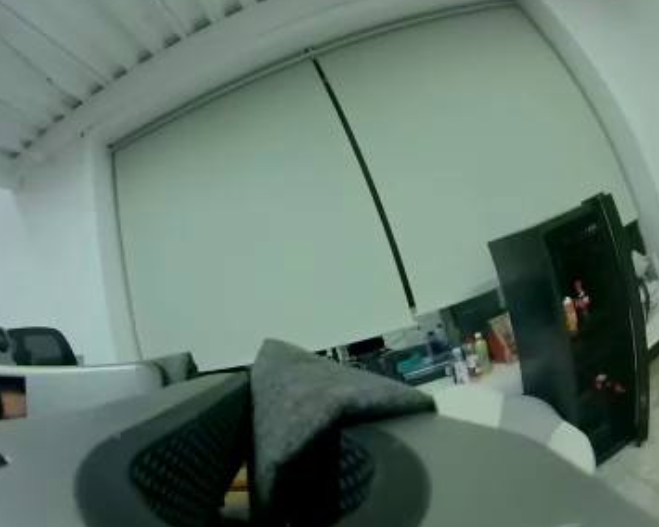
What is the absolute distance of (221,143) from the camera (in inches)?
64.08

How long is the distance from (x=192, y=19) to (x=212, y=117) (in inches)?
27.95

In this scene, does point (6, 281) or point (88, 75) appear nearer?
point (88, 75)

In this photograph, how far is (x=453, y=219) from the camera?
1.522 m

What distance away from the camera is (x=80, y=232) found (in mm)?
1460

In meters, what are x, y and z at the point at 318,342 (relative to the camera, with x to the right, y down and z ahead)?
(-0.051, 0.428, 1.522)

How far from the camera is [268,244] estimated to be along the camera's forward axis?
5.133ft

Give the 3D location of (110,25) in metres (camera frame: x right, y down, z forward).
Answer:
(-1.270, -1.502, 1.030)

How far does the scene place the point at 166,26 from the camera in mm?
1259

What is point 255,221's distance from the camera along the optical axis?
62.11 inches

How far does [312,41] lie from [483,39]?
1193 millimetres

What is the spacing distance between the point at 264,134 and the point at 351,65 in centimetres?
74.2

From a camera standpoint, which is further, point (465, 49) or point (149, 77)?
point (465, 49)

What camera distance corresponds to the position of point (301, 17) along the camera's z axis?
1.400 meters

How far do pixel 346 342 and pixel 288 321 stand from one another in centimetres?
32.8

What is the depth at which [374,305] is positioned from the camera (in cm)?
151.9

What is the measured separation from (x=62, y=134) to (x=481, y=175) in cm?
304.2

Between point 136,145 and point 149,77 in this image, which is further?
point 136,145

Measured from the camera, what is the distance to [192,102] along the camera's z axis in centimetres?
165.1

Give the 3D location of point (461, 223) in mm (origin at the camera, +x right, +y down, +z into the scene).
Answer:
(720, -204, 1520)

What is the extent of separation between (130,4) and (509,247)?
2.356 m
